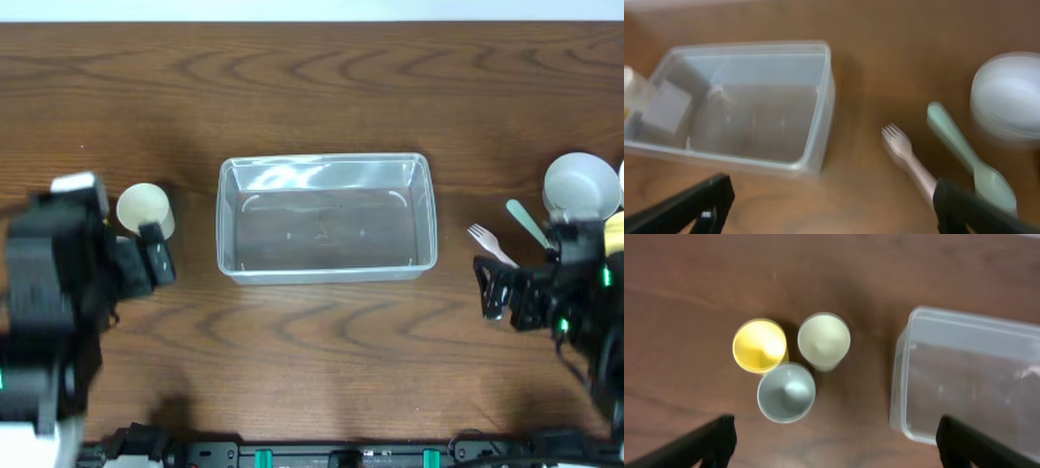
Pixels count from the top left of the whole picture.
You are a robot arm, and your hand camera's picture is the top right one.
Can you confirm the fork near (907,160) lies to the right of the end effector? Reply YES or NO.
YES
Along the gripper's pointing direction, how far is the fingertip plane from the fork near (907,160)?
176 mm
